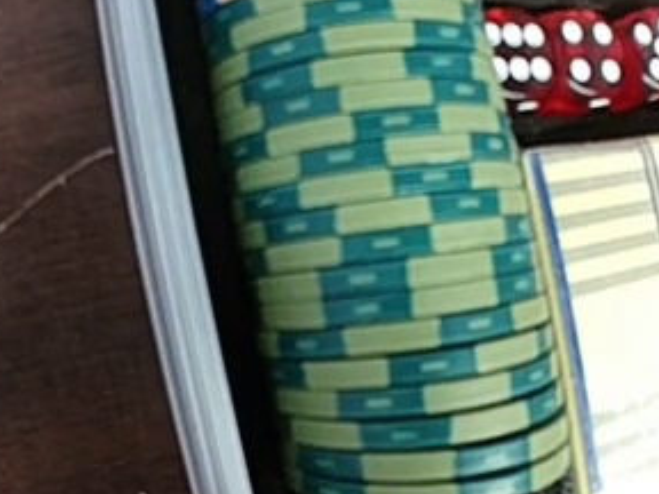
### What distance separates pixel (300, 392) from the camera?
0.087 meters.

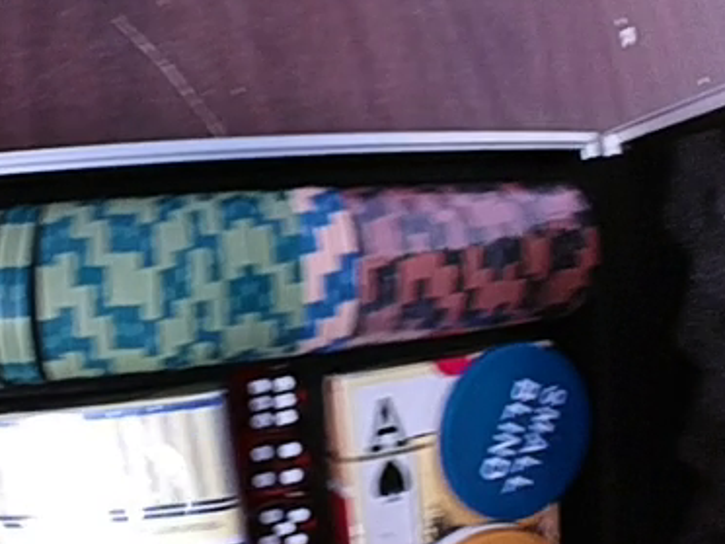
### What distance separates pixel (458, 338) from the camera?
0.177 meters.

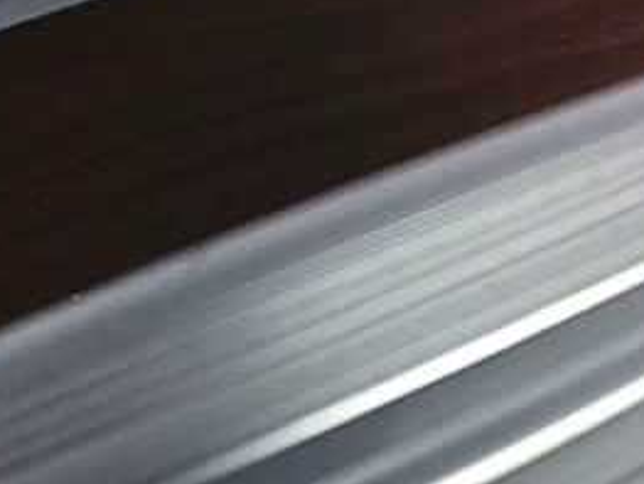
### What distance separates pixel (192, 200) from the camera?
0.306 meters.

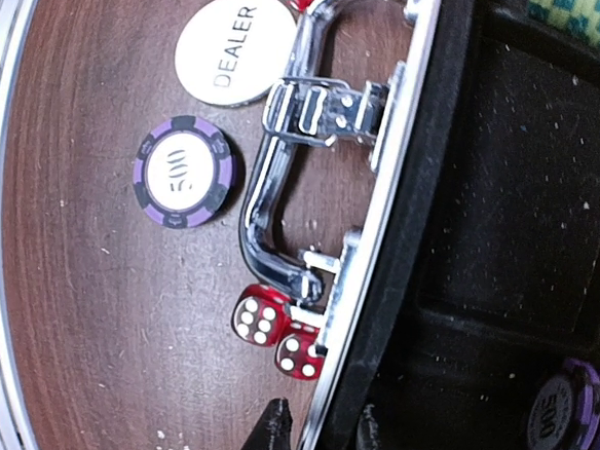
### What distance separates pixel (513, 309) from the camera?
0.102 meters.

